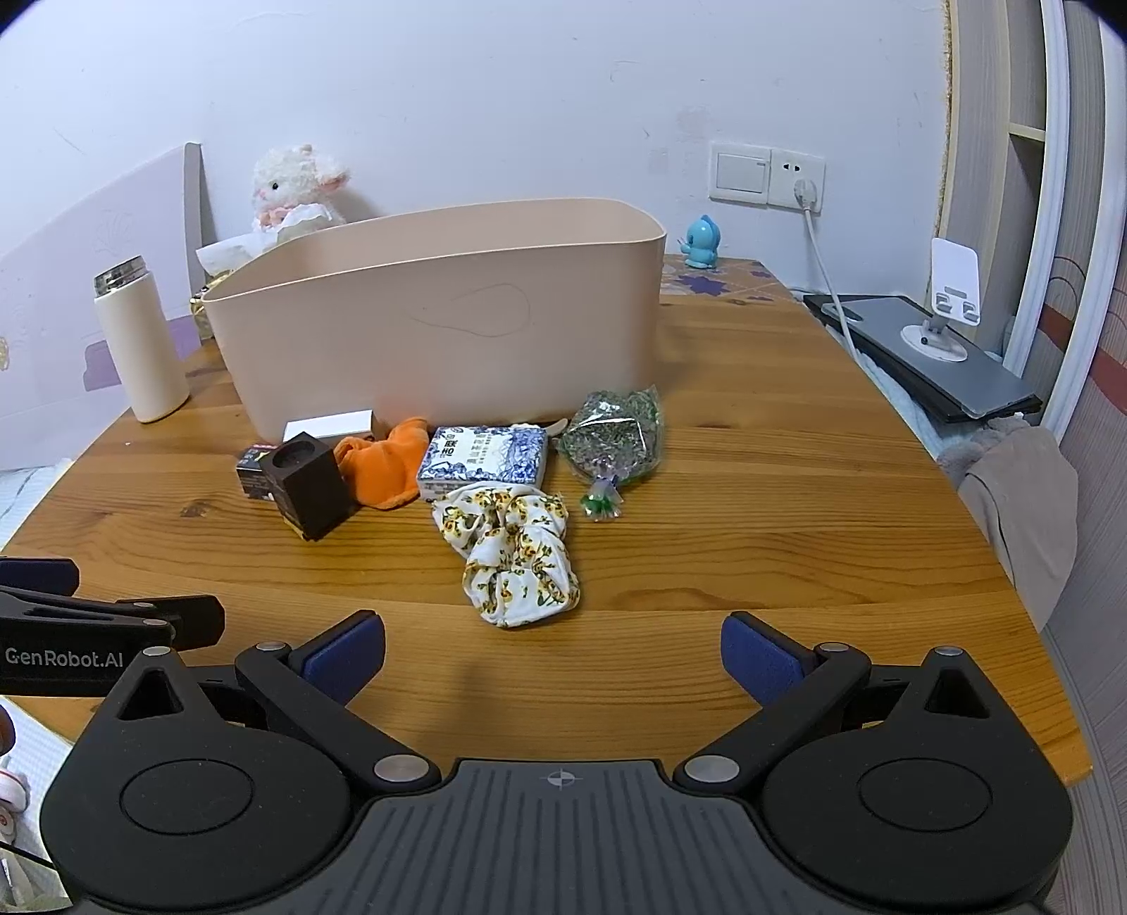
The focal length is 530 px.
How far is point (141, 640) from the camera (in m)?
0.115
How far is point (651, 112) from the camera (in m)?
0.573
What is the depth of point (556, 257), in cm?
25.7
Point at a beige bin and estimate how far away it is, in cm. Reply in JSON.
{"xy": [483, 312], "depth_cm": 27.4}
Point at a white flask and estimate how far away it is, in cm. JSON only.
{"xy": [127, 300], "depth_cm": 32.5}
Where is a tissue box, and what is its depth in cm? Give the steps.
Position in the image: (463, 455)
Endpoints: (421, 464), (545, 460)
Apparent span = sqrt((545 - 421)**2 + (464 - 460)**2) = 124 px
Actual span ~ 6.7 cm
Depth = focal length * actual span / apparent span = 530 * 6.7 / 124 = 28.6 cm
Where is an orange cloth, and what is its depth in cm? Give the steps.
Position in the image: (377, 471)
Endpoints: (380, 441), (399, 505)
Apparent span = sqrt((399 - 380)**2 + (505 - 441)**2) = 67 px
Actual span ~ 3.8 cm
Depth = focal length * actual span / apparent span = 530 * 3.8 / 67 = 30.1 cm
